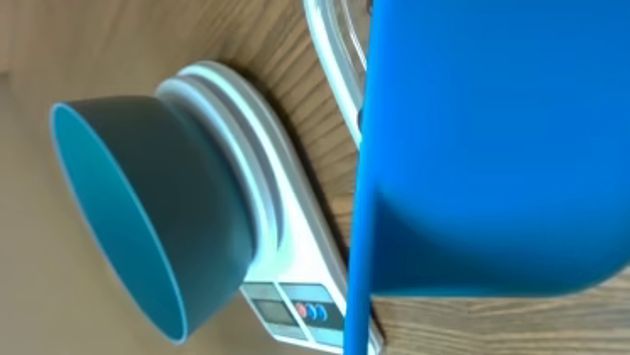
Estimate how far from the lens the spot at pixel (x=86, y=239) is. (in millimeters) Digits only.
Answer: 1120
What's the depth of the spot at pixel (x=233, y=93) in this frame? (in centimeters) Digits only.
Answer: 33.8
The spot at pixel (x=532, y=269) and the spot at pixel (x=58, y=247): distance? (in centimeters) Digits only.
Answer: 114.6
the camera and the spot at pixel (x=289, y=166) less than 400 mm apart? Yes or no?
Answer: Yes
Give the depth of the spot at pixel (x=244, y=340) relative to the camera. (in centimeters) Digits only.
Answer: 58.2
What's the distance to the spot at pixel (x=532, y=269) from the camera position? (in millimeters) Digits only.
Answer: 83
